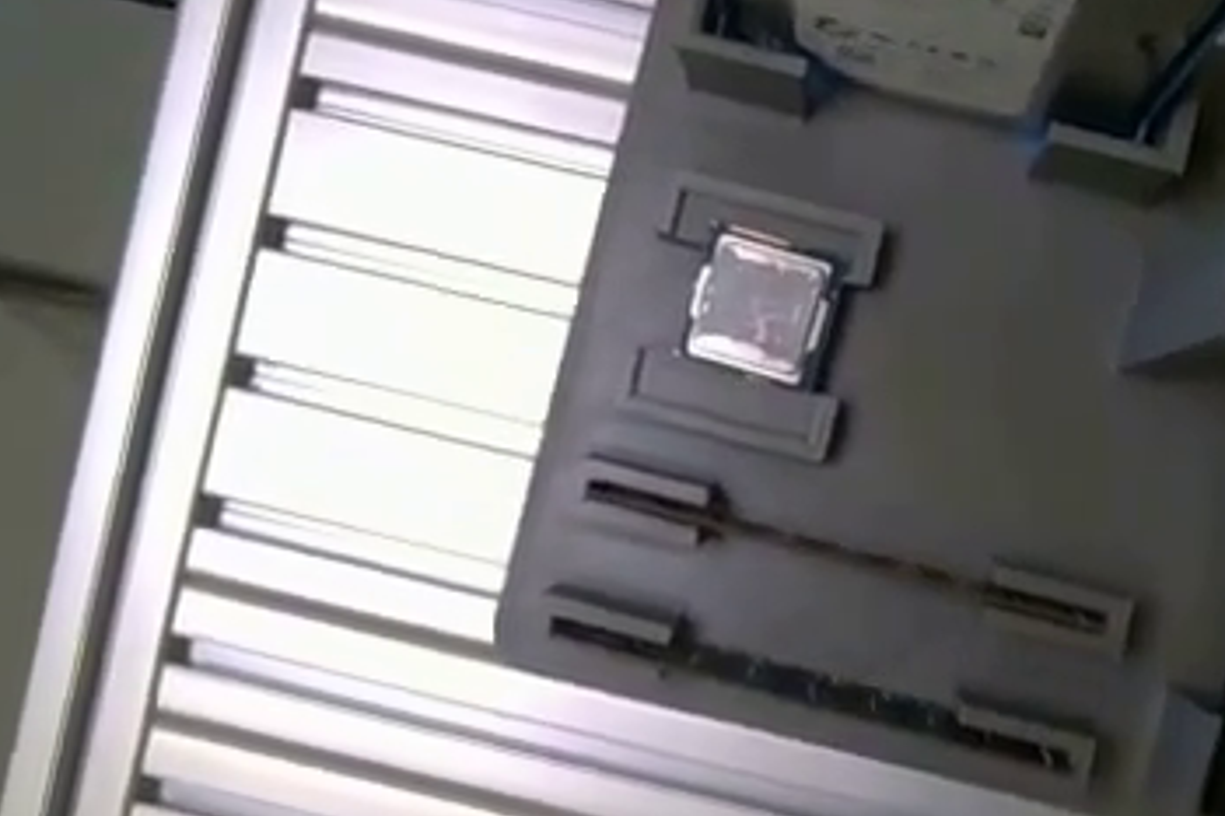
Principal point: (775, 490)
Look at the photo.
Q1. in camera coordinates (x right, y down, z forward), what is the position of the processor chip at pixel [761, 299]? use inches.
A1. (-0.2, -1.9, 14.0)

